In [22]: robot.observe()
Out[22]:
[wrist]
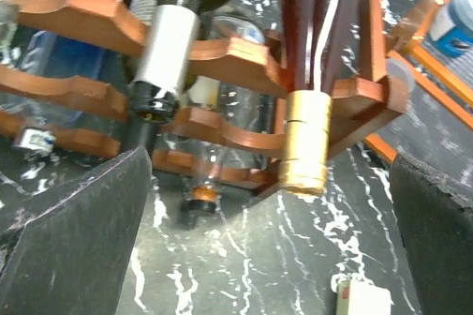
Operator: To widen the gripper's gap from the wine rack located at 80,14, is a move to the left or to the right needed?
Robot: right
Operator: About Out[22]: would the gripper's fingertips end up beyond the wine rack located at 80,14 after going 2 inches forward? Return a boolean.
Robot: False
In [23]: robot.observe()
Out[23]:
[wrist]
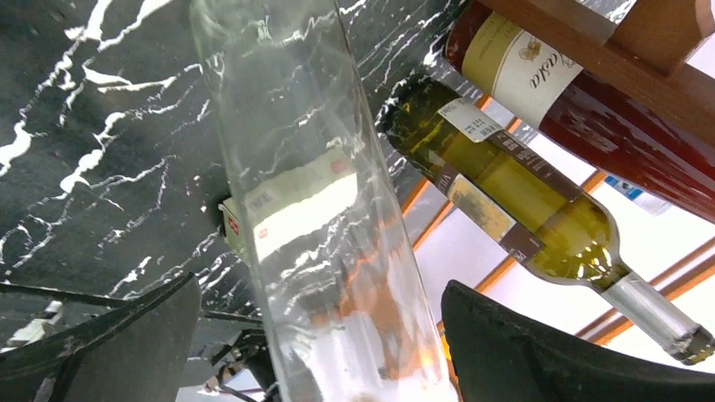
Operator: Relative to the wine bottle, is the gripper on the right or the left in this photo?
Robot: left
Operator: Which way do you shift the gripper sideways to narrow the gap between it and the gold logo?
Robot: right
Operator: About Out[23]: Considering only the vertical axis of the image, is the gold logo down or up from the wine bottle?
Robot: up
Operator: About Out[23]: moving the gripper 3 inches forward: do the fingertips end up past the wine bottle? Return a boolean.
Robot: False
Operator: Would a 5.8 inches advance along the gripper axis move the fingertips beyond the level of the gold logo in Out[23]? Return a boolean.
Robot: False
